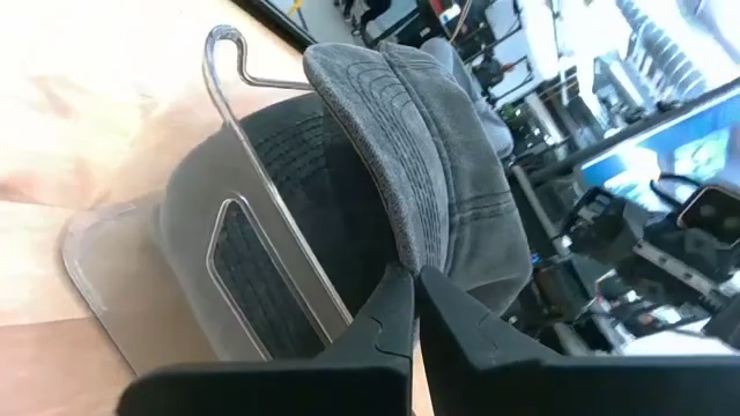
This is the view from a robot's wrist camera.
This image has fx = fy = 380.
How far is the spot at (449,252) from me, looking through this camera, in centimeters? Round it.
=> Approximately 13 cm.
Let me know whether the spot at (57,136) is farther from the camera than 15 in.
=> no
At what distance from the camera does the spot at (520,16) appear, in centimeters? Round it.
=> I'd say 334 cm.
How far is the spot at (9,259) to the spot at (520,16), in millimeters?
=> It comes to 3944 mm.
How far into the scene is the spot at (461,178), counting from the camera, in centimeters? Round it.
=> About 14 cm.
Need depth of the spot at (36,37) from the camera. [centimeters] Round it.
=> That's 18 cm.
